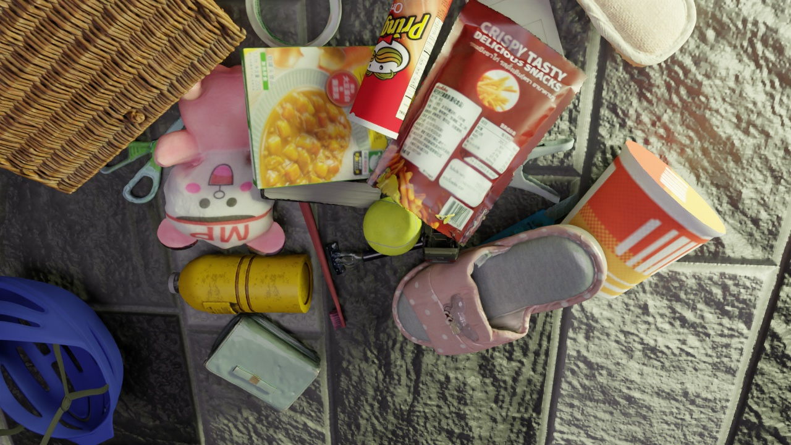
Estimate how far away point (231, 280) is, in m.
0.639
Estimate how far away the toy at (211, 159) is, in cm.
60.3
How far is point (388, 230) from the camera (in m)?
0.595
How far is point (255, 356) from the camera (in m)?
0.707
